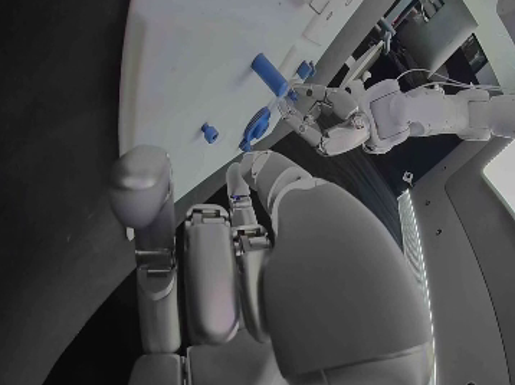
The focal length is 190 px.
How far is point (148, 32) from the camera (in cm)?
6.4
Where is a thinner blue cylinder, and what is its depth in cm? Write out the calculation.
Location: (262, 66)
Opposite edges: (255, 57), (285, 92)
Size in pixels = √((285 - 255)² + (92 - 57)²) = 46 px
True size ≈ 4.1 cm
Depth = focal length · true size / size in pixels = 190 · 4.1 / 46 = 16.9 cm
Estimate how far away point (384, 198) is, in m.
2.652
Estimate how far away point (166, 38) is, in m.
0.075
